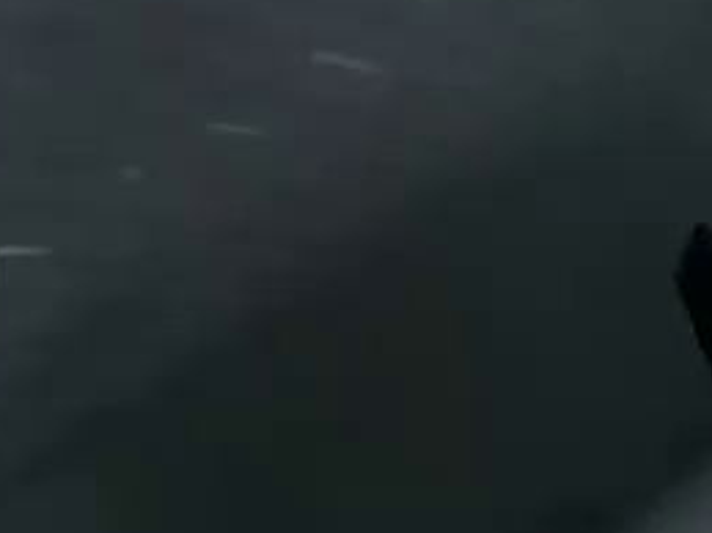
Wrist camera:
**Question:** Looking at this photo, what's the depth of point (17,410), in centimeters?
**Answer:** 28.5 centimeters

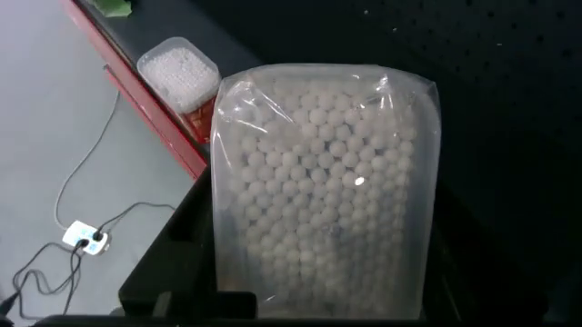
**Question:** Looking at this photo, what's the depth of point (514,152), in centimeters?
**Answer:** 32.9 centimeters

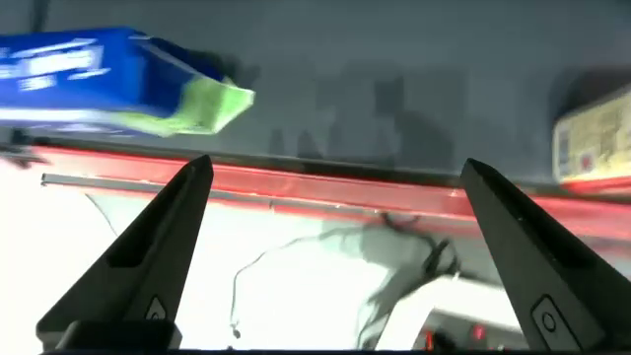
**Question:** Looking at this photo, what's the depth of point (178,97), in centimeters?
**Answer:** 18.6 centimeters

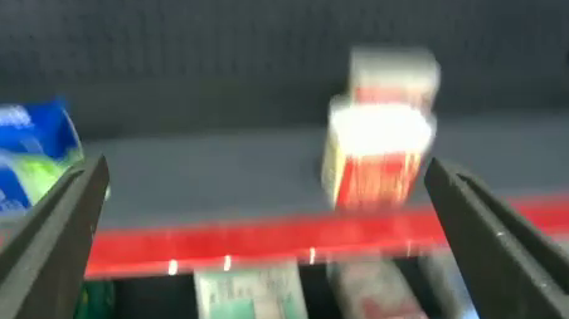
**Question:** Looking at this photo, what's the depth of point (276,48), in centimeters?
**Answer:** 59.4 centimeters

